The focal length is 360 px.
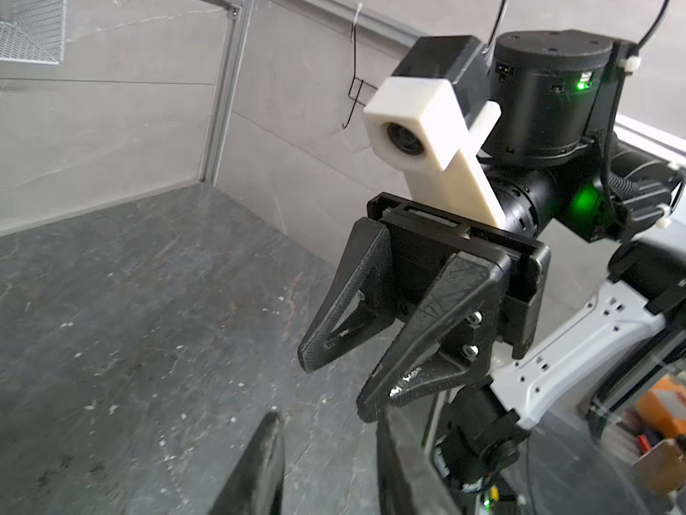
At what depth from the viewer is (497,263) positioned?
16.3 centimetres

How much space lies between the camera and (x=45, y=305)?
1.629ft

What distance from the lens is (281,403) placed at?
529mm

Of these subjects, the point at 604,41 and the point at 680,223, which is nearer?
the point at 604,41

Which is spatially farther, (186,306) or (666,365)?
(666,365)

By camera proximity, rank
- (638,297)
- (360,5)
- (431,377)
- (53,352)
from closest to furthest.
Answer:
1. (431,377)
2. (638,297)
3. (53,352)
4. (360,5)

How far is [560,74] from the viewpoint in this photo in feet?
0.59

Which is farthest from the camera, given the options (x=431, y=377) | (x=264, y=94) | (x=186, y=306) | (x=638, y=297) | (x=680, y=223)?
(x=264, y=94)

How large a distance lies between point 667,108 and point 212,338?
0.78 metres

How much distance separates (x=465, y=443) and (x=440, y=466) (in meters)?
0.06

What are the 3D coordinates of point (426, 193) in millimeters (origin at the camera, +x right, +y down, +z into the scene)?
(46, -34, 197)

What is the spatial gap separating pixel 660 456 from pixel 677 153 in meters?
0.48

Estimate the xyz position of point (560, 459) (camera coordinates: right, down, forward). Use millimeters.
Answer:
(372, 319, 655)

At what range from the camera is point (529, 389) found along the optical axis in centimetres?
45.4

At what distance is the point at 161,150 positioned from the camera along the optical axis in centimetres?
78.2

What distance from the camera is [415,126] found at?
5.12 inches

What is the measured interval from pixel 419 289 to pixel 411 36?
0.59 m

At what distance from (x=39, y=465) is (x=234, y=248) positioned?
0.45 metres

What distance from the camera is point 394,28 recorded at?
2.117 ft

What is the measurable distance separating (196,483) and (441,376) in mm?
365

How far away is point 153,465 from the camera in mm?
410

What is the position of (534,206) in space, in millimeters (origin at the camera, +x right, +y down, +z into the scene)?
(118, -30, 224)

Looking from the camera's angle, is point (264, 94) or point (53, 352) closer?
point (53, 352)
